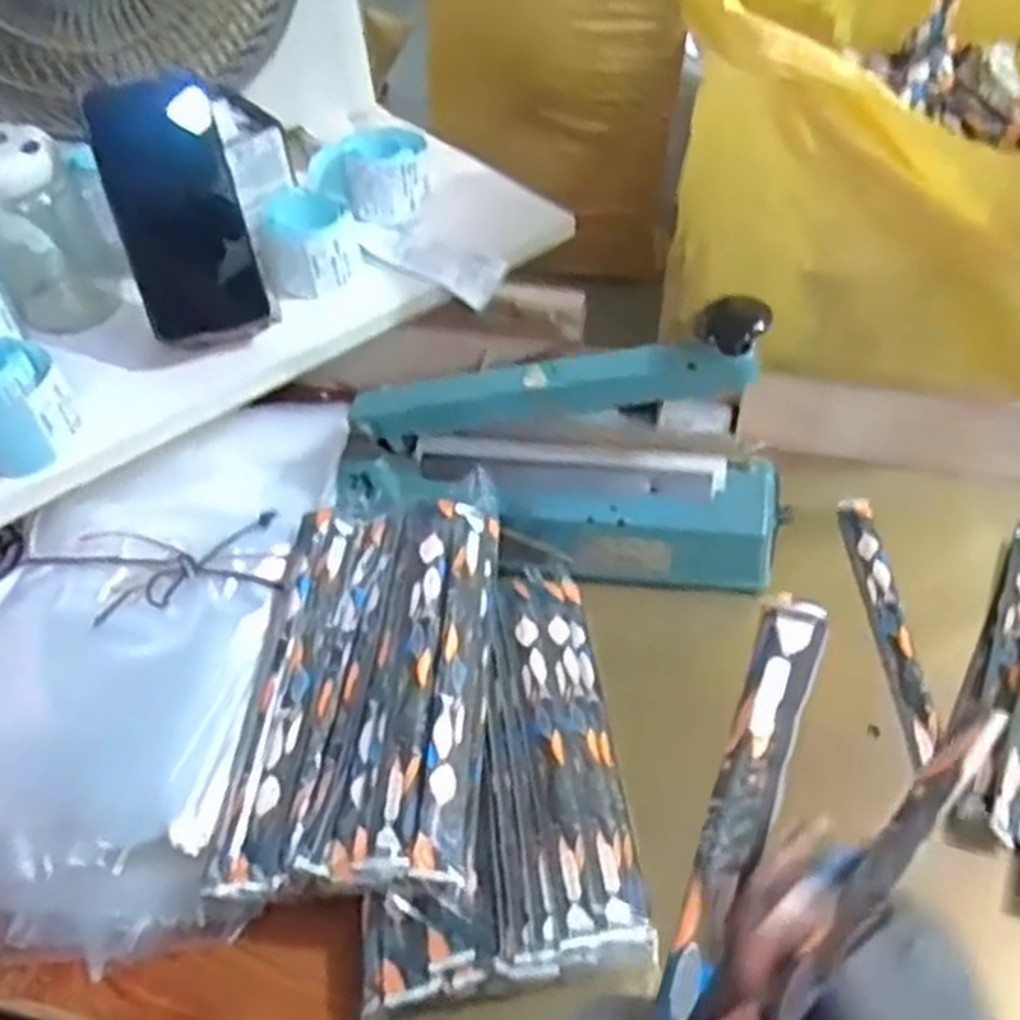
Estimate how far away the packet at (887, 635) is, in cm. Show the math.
Edges: (851, 499), (930, 758)
Real span ≈ 18.4 cm
Span in pixels = √((930 − 851)² + (758 − 499)²) = 271 px
Focal length ≈ 950 px
Depth = focal length × real span ÷ span in pixels = 950 × 18.4 ÷ 271 = 64.5 cm
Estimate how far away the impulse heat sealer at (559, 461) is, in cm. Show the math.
Edges: (338, 473), (777, 473)
Real span ≈ 29.1 cm
Span in pixels = 777 − 338 = 439 px
Depth = focal length × real span ÷ span in pixels = 950 × 29.1 ÷ 439 = 63.0 cm
